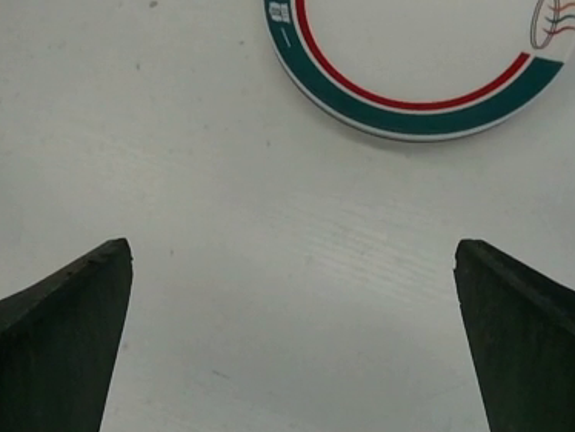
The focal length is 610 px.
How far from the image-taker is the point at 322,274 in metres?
0.38

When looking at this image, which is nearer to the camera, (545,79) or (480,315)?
(480,315)

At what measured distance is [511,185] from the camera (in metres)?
0.38

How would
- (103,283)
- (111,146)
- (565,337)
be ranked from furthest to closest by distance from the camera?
(111,146)
(103,283)
(565,337)

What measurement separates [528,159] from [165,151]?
0.23m

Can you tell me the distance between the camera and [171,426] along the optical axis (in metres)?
0.38

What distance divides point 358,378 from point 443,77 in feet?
0.63

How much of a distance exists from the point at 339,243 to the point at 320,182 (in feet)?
0.13

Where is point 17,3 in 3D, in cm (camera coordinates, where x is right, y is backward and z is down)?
(-19.4, -42.4, -15.3)

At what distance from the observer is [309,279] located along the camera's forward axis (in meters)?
0.38

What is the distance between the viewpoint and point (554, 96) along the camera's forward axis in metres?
0.38

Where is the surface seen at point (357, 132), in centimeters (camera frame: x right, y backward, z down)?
(4.5, -38.9, -5.4)

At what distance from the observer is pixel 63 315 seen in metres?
0.11

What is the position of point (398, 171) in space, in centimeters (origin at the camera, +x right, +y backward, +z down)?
(7.1, -38.3, -2.9)

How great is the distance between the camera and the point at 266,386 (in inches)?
14.75

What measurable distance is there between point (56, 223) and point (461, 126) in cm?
26.6

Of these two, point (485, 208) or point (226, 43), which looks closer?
point (485, 208)

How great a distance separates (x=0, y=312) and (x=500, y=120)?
0.31 m

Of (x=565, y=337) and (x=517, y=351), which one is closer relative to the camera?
(x=565, y=337)

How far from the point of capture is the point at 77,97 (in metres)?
0.41

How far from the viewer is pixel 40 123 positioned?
1.347 ft

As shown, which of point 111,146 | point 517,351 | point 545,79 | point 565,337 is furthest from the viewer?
point 111,146

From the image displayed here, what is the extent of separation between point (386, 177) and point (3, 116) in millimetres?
264
